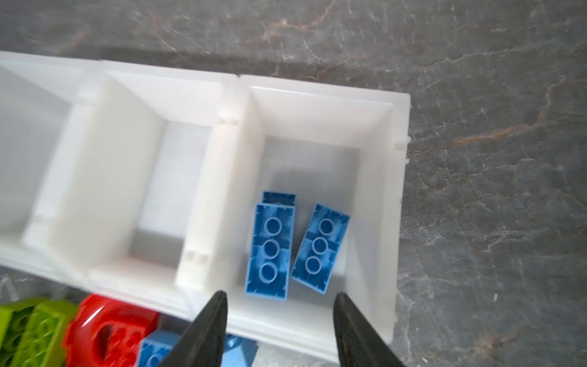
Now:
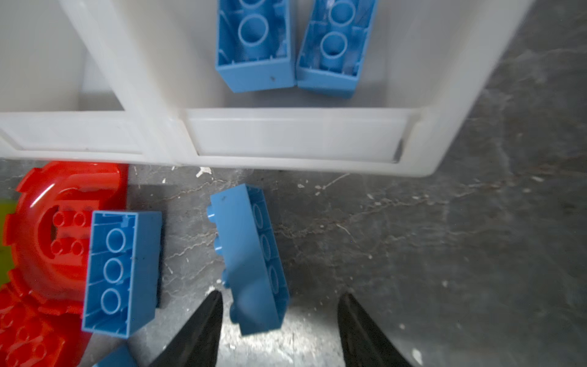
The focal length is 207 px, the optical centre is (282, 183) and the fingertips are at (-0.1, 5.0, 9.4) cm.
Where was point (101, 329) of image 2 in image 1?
out of view
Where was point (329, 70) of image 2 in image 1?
[309, 282]
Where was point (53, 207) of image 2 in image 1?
[106, 326]
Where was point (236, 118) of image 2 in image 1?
[254, 320]
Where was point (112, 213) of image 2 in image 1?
[154, 344]
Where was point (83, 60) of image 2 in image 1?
[143, 201]
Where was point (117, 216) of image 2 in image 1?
[157, 346]
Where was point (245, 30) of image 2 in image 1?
[263, 271]
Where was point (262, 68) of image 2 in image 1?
[270, 297]
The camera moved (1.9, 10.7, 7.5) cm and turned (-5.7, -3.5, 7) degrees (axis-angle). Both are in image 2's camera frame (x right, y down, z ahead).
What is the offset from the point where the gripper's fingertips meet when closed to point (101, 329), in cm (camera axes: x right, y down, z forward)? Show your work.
Same point in image 1: out of view, so can't triangulate
Depth ≈ 11.9 cm
Right of the camera ≈ -10.4 cm
Down from the camera ≈ 7.9 cm
From the fingertips = (right, down, depth) - fingertips = (-10.4, 7.9, 11.9) - (-0.1, 5.0, 9.4) = (-10.3, 2.9, 2.5) cm
Between the fingers? no
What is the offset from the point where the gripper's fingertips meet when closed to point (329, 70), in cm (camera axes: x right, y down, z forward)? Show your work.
Same point in image 1: (309, 282)
Lens distortion: small, but non-square pixels can throw off triangulation
Depth ≈ 10.3 cm
Right of the camera ≈ 2.4 cm
Down from the camera ≈ -5.3 cm
From the fingertips = (right, down, depth) - fingertips = (2.4, -5.3, 10.3) - (-0.1, 5.0, 9.4) = (2.5, -10.3, 0.9) cm
Between the fingers? no
